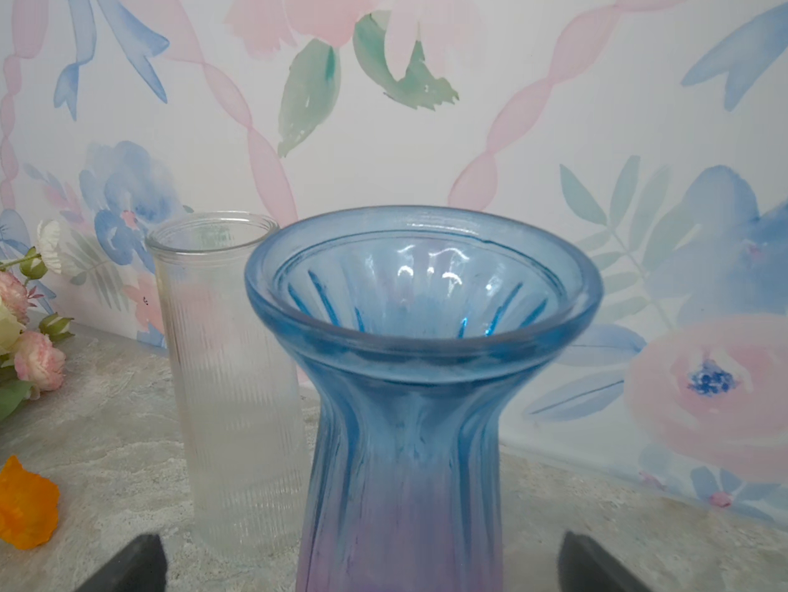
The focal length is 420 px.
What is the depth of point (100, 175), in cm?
46.2
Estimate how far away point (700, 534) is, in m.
0.295
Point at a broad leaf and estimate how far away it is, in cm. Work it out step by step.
Location: (313, 82)
Edges: (283, 92), (333, 107)
Size in the image = √((333 - 283)² + (107 - 92)²) = 52 px
True size ≈ 4.4 cm
Distance from the camera = focal length · true size / size in the image = 420 · 4.4 / 52 = 35.5 cm
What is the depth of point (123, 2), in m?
0.368
